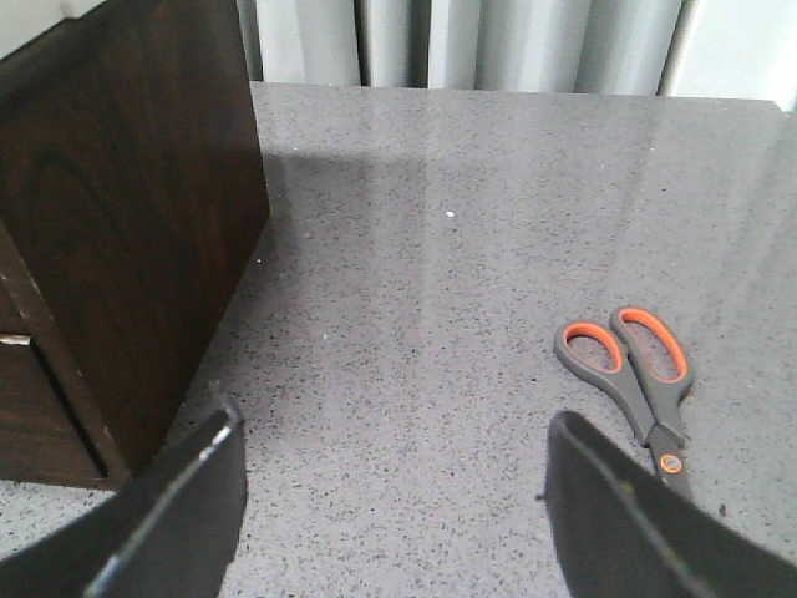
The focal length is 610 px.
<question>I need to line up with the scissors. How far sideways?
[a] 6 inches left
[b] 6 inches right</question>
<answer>b</answer>
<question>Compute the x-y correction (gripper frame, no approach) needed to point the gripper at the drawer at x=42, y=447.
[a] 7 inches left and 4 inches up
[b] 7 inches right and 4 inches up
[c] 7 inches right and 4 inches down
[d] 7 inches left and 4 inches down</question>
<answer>d</answer>
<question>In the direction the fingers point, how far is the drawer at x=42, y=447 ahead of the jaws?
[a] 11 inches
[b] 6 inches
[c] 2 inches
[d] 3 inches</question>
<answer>b</answer>
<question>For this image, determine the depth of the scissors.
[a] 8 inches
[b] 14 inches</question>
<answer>b</answer>
